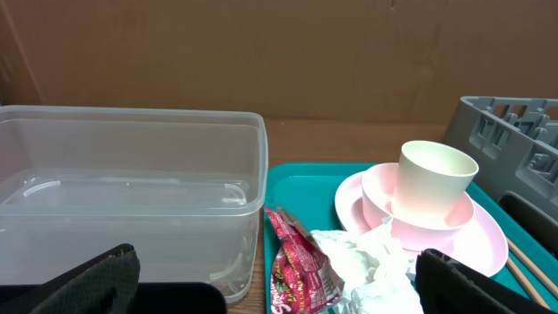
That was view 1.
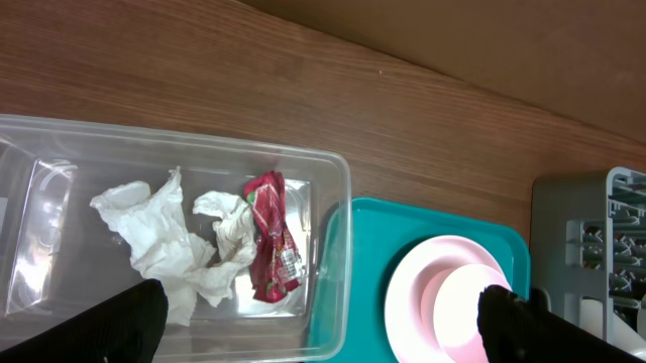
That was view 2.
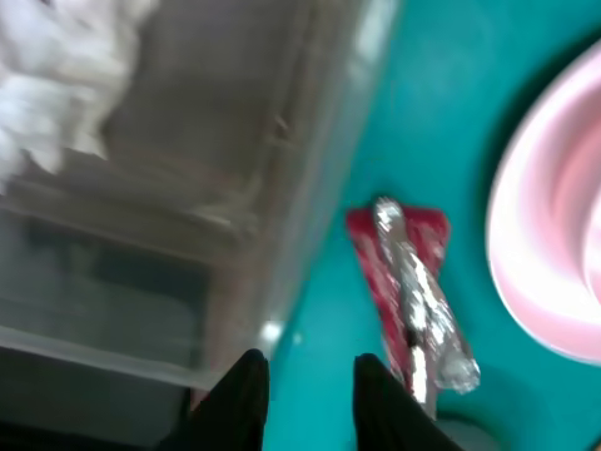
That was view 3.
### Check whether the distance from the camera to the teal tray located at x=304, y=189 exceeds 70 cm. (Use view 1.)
No.

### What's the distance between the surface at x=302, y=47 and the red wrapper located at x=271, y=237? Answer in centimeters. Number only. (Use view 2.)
25.6

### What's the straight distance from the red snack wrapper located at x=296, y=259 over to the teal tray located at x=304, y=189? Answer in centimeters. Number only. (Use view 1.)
15.6

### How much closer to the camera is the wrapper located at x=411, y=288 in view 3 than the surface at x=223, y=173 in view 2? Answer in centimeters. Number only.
16.9

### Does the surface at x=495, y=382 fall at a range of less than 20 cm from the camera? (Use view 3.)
No.

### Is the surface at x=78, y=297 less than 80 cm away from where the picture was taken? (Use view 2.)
Yes.

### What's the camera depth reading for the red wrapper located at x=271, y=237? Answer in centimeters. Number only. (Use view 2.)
35.1

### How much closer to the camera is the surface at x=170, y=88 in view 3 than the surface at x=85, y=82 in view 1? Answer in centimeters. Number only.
38.4

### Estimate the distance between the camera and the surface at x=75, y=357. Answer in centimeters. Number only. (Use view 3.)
25.9

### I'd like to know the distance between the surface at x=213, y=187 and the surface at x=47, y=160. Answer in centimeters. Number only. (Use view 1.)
22.3

